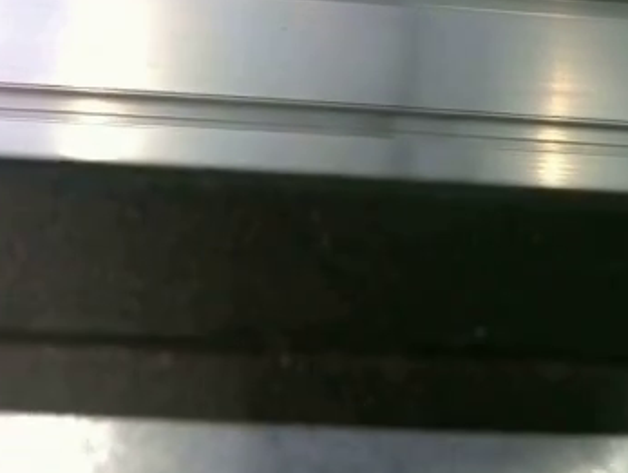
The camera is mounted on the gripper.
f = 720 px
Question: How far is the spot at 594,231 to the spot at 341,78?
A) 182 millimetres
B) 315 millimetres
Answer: A)

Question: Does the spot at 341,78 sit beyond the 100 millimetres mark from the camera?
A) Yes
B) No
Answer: A)

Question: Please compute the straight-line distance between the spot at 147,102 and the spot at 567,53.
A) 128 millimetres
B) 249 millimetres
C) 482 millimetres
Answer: A)

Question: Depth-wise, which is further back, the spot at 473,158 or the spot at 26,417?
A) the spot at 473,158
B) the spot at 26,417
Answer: A)

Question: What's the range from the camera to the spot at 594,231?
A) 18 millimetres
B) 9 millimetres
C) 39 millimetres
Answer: C)

